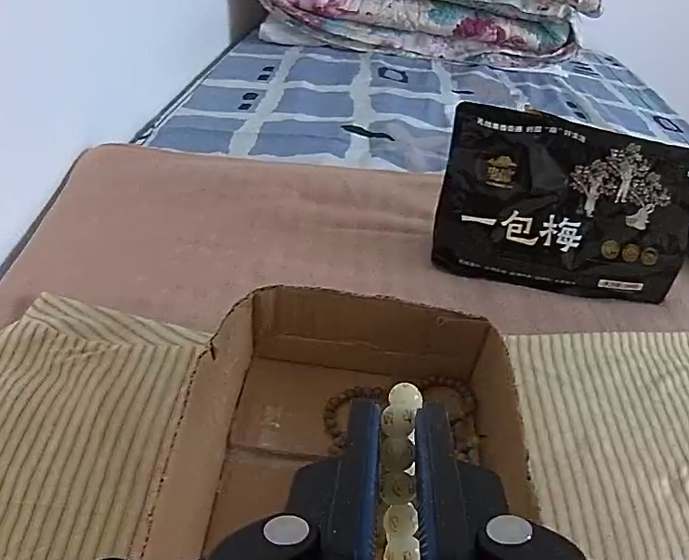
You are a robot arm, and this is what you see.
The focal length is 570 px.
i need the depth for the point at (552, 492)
~32.4 cm

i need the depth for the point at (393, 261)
~51.5 cm

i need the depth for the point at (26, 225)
~50.6 cm

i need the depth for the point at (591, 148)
~45.1 cm

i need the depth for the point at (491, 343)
~35.6 cm

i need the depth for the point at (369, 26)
~111.7 cm

